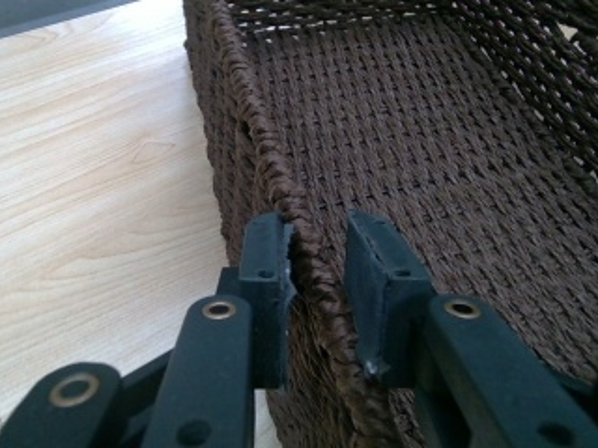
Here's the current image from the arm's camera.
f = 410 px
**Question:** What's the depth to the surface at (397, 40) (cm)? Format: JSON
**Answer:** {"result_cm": 35.8}

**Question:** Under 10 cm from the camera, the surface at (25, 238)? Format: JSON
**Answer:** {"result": false}

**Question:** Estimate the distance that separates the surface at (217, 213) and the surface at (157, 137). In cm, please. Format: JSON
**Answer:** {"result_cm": 7.9}

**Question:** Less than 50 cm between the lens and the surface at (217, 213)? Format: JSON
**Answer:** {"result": true}

